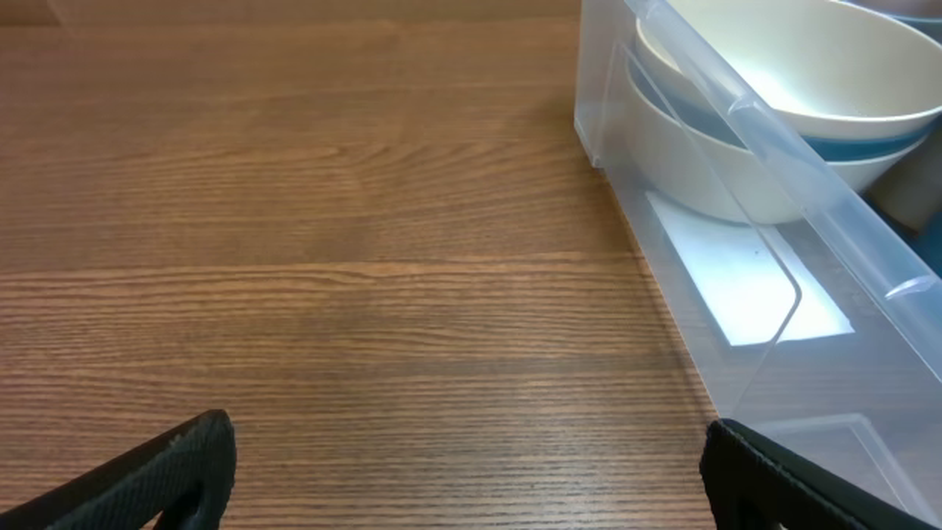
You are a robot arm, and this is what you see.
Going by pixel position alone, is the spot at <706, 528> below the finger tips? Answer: Yes
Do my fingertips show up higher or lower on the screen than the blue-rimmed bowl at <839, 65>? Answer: Lower
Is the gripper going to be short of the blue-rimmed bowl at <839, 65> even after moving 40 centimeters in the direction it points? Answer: No
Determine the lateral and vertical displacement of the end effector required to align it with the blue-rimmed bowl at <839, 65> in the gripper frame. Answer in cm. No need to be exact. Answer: right by 24, up by 5
